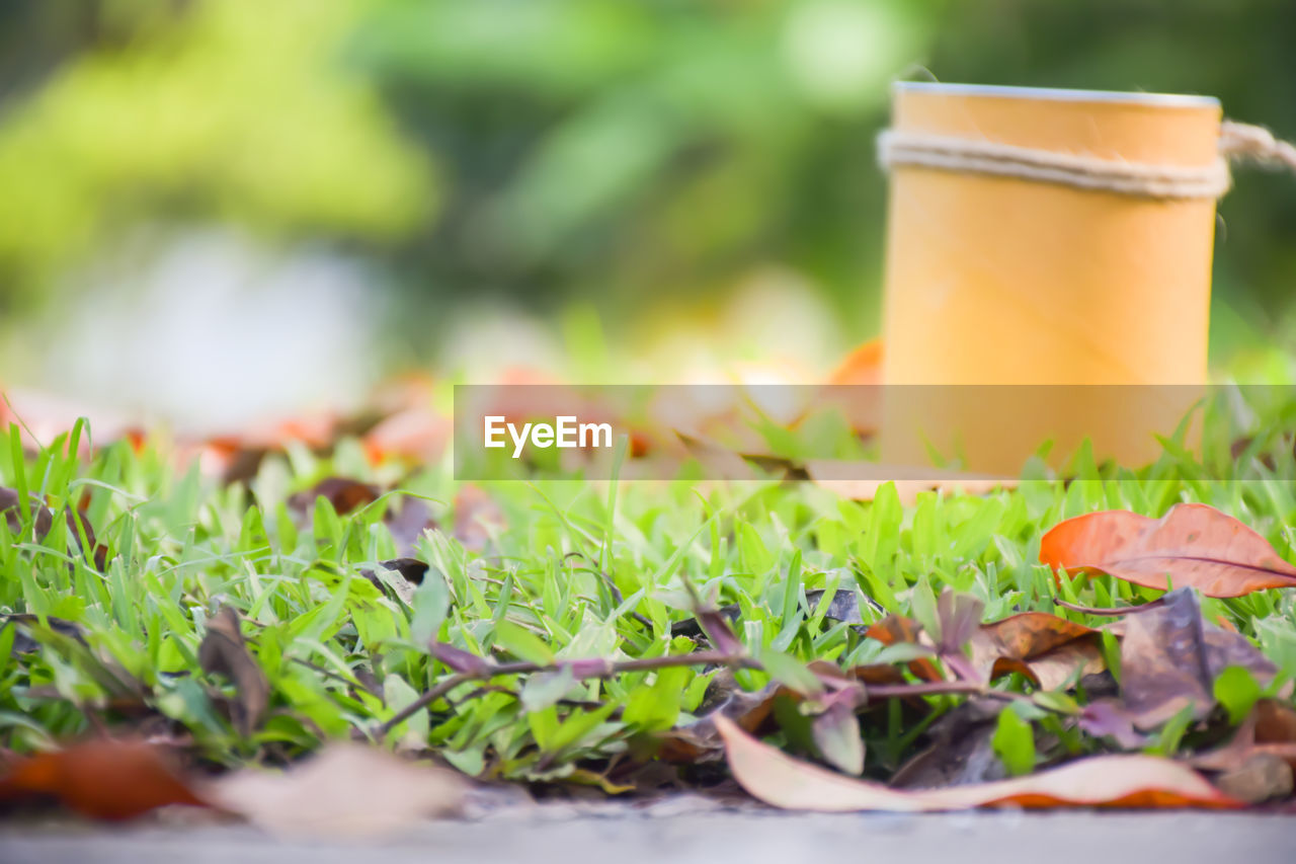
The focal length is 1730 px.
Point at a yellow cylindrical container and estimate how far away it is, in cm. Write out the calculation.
Pixel: (1045, 278)
Opposite edges: (979, 469), (1107, 95)
Size in pixels = √((1107 − 979)² + (469 − 95)²) = 395 px
Real size ≈ 10.1 cm
Distance = focal length × real size / size in pixels = 1730 × 10.1 / 395 = 44.2 cm
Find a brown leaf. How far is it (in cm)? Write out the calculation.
Pixel: (1015, 791)
Opposite edges: (735, 776), (1236, 803)
Size in pixels = √((1236 − 735)² + (803 − 776)²) = 502 px
Real size ≈ 8.7 cm
Distance = focal length × real size / size in pixels = 1730 × 8.7 / 502 = 30.0 cm
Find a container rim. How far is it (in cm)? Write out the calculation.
Pixel: (1063, 93)
Opposite edges: (892, 86), (1218, 101)
Size in pixels = √((1218 − 892)² + (101 − 86)²) = 326 px
Real size ≈ 8.2 cm
Distance = focal length × real size / size in pixels = 1730 × 8.2 / 326 = 43.5 cm
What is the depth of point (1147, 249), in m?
0.44
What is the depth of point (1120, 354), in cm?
44.1
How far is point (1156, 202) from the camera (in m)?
0.44
